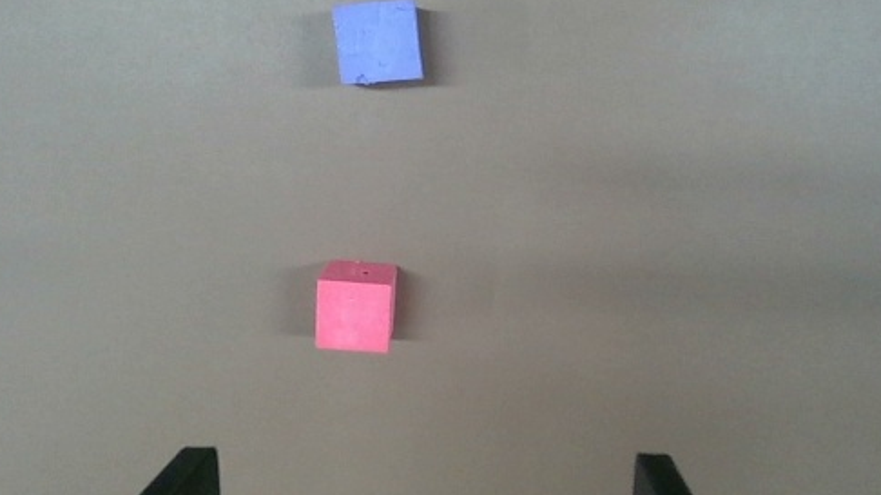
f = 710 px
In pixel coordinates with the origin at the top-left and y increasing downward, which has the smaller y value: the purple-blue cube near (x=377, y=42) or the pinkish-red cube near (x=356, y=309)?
the purple-blue cube
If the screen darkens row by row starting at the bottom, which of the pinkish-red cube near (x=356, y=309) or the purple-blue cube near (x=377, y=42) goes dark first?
the pinkish-red cube
